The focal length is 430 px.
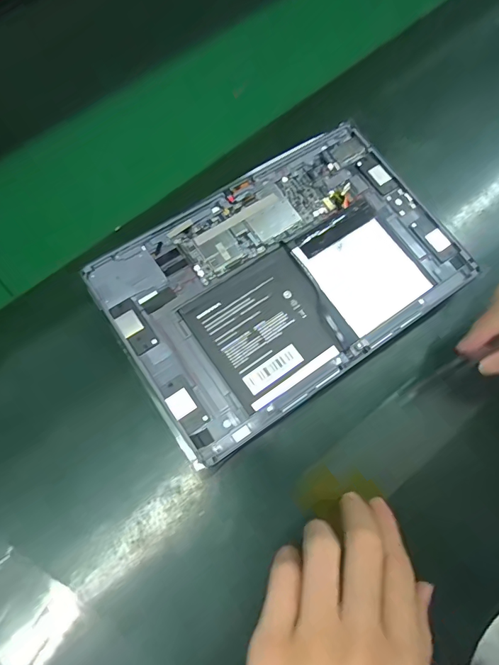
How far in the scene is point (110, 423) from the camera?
0.324m

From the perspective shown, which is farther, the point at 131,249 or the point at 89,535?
the point at 131,249

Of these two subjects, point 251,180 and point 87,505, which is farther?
point 251,180

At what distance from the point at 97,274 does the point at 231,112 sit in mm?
1286

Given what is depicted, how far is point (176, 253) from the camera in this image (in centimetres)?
31.9

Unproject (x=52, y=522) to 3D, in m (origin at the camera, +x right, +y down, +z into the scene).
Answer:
(-0.131, 0.126, 0.284)

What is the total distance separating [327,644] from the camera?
0.591ft

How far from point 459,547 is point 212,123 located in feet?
4.551

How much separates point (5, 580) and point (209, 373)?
182mm

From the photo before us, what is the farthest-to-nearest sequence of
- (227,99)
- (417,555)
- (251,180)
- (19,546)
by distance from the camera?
1. (227,99)
2. (417,555)
3. (251,180)
4. (19,546)

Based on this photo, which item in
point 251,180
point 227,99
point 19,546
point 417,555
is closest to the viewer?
point 19,546

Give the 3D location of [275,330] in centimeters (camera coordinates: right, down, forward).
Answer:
(1.8, -0.2, 30.5)

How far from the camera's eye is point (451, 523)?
0.389 meters

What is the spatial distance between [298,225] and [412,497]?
27.6 cm

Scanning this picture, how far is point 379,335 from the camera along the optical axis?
31.0 centimetres

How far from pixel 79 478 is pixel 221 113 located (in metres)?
1.372

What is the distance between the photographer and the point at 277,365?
11.73 inches

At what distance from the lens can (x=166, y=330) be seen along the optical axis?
30.2 cm

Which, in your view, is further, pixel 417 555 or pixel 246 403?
pixel 417 555

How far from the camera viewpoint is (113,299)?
30.2 cm

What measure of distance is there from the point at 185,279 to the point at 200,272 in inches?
0.50

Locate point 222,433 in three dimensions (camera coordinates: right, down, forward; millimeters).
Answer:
(-18, 67, 282)

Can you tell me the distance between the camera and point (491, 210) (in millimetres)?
376
